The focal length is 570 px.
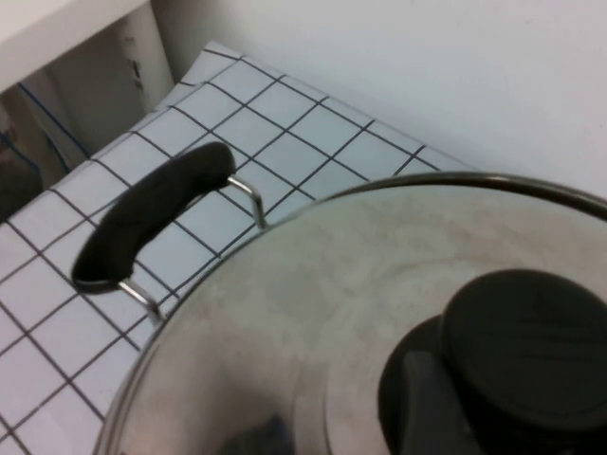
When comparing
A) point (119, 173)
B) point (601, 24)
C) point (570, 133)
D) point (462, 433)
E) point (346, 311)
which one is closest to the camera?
point (462, 433)

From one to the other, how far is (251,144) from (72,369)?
241 millimetres

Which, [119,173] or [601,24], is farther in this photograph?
[119,173]

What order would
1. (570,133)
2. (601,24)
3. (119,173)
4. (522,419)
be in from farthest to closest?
(119,173) > (570,133) > (601,24) > (522,419)

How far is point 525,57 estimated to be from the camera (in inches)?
15.09

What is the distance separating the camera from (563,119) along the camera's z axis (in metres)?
0.396

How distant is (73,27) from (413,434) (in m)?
0.524

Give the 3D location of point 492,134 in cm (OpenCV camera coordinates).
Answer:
(14.7, -8.2, 44.7)

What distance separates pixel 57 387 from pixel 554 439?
0.335m

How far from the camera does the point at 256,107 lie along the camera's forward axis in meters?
0.540

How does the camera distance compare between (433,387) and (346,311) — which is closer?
(433,387)

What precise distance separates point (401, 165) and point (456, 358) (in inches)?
15.02

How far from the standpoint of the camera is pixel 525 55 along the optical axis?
1.255 feet

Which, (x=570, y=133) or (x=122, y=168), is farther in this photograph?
(x=122, y=168)

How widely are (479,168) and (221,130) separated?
0.751ft

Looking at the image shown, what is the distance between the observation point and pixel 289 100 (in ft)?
1.778

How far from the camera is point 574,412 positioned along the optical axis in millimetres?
108

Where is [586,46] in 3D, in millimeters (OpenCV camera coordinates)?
(172, -117, 350)

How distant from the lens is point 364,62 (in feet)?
1.587

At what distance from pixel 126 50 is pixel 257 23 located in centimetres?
16.1

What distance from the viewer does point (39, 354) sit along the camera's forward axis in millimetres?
384

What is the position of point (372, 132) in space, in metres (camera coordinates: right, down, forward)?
(0.063, -0.096, 0.512)

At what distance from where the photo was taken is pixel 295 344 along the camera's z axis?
0.177m
